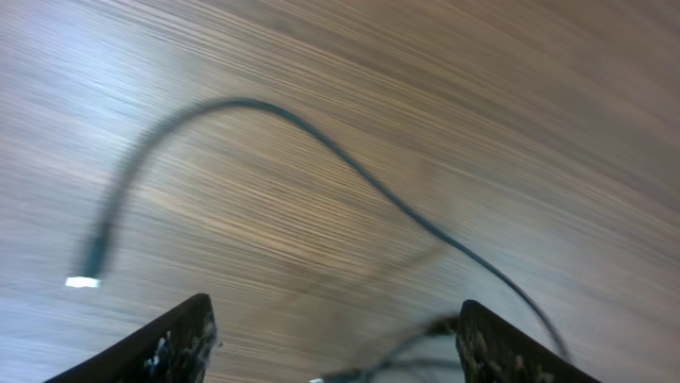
**Question:** From the camera, how far is the surface at (482, 205), in centimeters? Round it.
**Answer:** 27

**Question:** Tell me how far into the scene the surface at (419, 93) sits, measured from the camera. Answer in centimeters. Round it.
**Answer:** 25

**Question:** does the surface at (360, 367) sit further than 40cm away from the lens
Reply YES or NO.
**Answer:** NO

**Question:** How far away from the viewer does the surface at (214, 103) sit, in centimeters? Round it.
**Answer:** 22

**Question:** Estimate how far from the lens the surface at (71, 357) is. Answer in centimeters. Round it.
**Answer:** 21

**Question:** How far are the surface at (214, 103) and the surface at (360, 367) from each other, in centimeters? Round it.
**Answer:** 21

**Question:** So how far away from us is the surface at (587, 136) in this picture, in centimeters? Round it.
**Answer:** 28

**Question:** Estimate depth: the surface at (656, 268). Answer in centimeters. Round it.
**Answer:** 31

